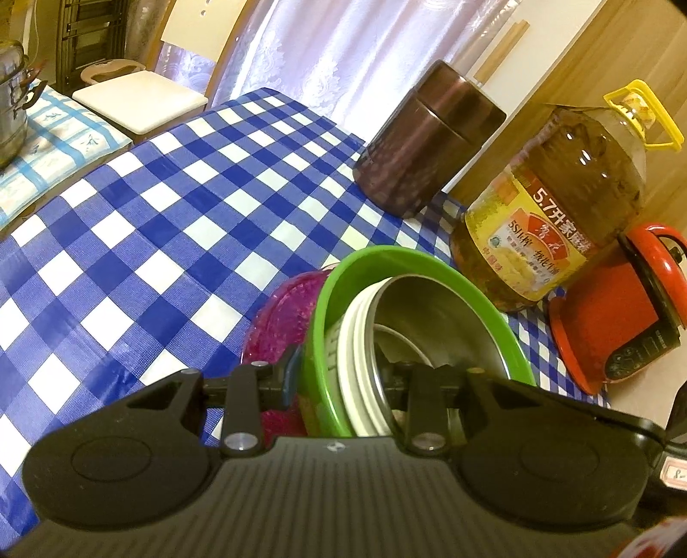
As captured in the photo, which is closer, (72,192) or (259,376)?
(259,376)

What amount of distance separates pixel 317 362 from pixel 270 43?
144.6 cm

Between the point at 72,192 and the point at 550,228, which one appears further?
the point at 550,228

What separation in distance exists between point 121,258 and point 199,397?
0.534ft

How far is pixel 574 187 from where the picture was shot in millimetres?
263

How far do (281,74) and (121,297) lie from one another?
1.355m

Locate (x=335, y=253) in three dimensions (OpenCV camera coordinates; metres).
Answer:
(0.000, -0.018, 0.308)

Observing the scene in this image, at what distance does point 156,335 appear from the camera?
0.180 metres

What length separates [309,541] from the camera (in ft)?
0.117

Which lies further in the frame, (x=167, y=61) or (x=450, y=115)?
(x=167, y=61)

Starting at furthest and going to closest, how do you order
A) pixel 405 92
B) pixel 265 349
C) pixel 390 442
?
1. pixel 405 92
2. pixel 265 349
3. pixel 390 442

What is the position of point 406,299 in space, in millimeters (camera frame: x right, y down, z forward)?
(41, 16, 180)

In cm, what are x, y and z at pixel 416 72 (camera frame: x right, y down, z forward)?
(32.1, -78.5, 106.0)

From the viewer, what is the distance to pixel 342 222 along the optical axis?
1.120 feet

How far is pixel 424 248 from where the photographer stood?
1.291ft

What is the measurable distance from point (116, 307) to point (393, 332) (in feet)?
0.591

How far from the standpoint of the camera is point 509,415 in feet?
0.211

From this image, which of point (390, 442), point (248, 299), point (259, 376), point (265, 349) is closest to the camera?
point (390, 442)

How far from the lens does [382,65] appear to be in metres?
1.086

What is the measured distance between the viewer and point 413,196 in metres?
0.390

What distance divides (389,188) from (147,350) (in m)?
0.319

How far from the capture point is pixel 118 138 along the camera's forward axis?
2.029 feet

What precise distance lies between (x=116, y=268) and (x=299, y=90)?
1.304 m
